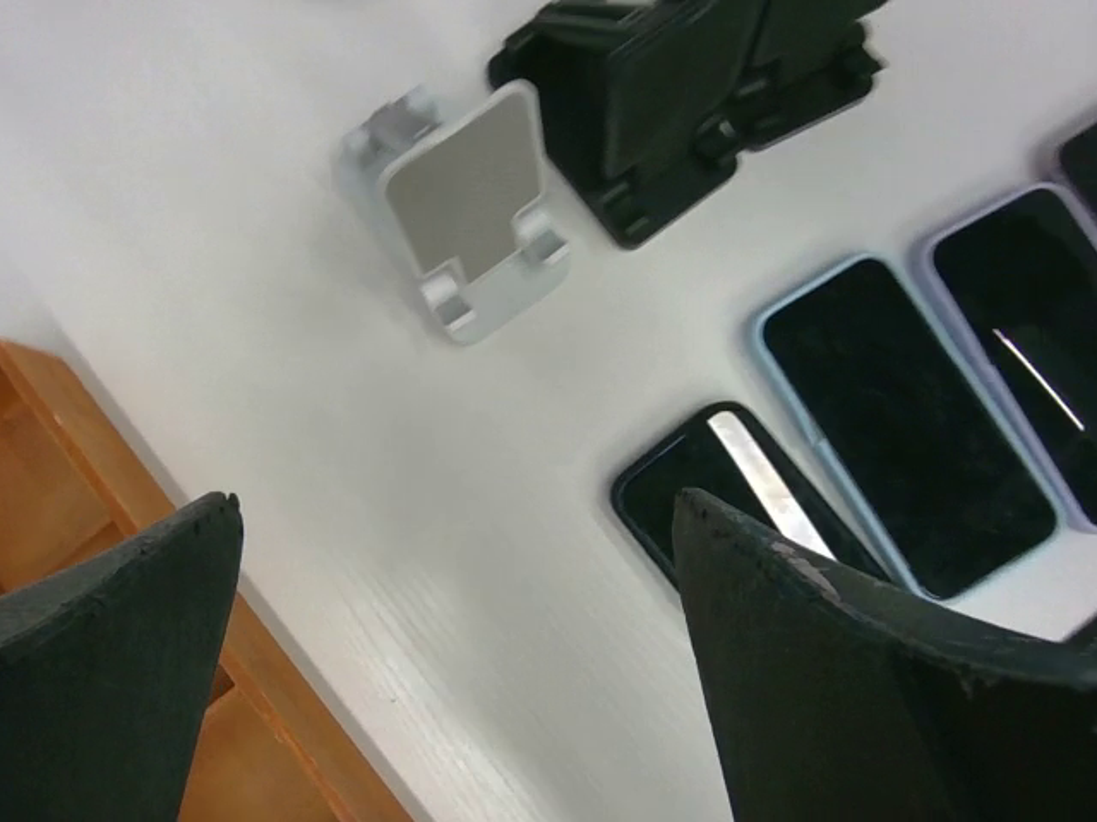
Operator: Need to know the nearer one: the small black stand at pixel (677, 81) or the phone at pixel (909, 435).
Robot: The small black stand.
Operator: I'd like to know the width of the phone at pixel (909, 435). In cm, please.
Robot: 7.3 cm.
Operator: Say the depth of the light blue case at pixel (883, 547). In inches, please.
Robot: 12.6 in.
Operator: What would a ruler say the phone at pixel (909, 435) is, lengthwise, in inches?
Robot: 5.7 in.
